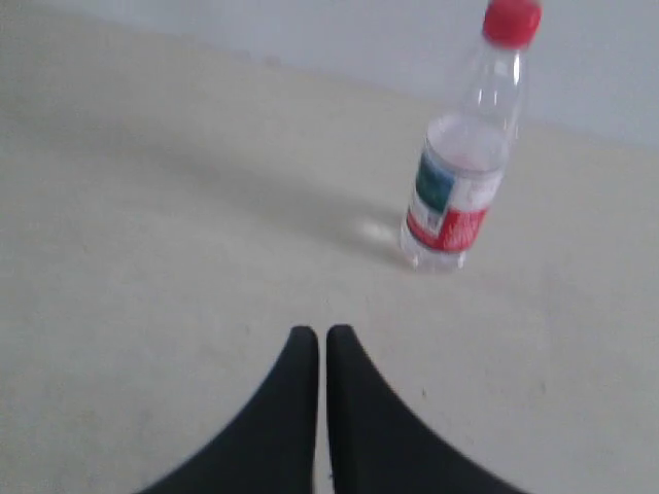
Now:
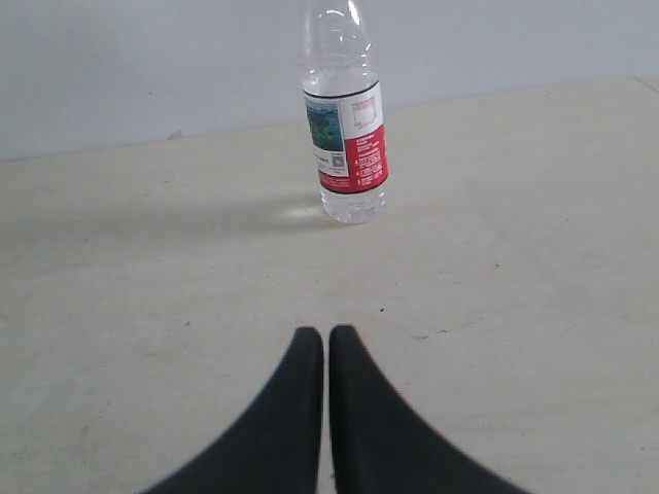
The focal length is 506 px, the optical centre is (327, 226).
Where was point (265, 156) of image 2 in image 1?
[356, 141]
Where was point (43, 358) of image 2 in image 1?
[117, 317]
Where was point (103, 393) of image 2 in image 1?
[165, 378]
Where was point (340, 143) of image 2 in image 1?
[442, 207]
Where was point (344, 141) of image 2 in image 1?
[447, 208]
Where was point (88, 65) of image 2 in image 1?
out of view
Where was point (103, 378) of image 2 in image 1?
[167, 361]
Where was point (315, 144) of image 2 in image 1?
[417, 190]
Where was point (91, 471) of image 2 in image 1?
[145, 458]
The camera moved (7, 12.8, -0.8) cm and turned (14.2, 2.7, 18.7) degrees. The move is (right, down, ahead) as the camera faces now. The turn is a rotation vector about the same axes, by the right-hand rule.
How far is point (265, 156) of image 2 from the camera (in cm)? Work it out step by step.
Match in image 1: (356, 141)
Lens distortion: small
With the camera's turn undone = (356, 141) rotated by (-14.2, -2.7, -18.7) degrees = (324, 264)
Shift in y = 264 − 156 = 108 px
Pixels from centre = 264 − 226 = 38 px
Depth = (focal length × move down − pixels from centre × move ahead) / shift = (506 × 12.8 − 38 × (-0.8)) / 108 = (6476.8 − (-30.4)) / 108 = 6507.2 / 108 = 60.3 cm
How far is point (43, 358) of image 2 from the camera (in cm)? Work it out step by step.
Match in image 1: (117, 317)
Lens distortion: small
With the camera's turn undone = (117, 317) rotated by (-14.2, -2.7, -18.7) degrees = (134, 534)
Shift in y = 534 − 358 = 176 px
Pixels from centre = 534 − 226 = 308 px
Depth = (focal length × move down − pixels from centre × move ahead) / shift = (506 × 12.8 − 308 × (-0.8)) / 176 = (6476.8 − (-246.4)) / 176 = 6723.2 / 176 = 38.2 cm
